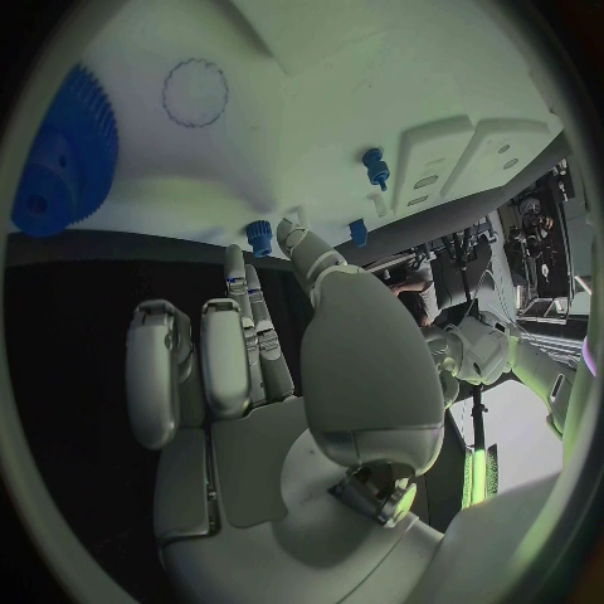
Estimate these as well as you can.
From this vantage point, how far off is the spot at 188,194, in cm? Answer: 7.7 cm
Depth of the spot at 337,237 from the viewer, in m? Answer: 0.230 m
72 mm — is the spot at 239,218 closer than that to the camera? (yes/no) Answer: No
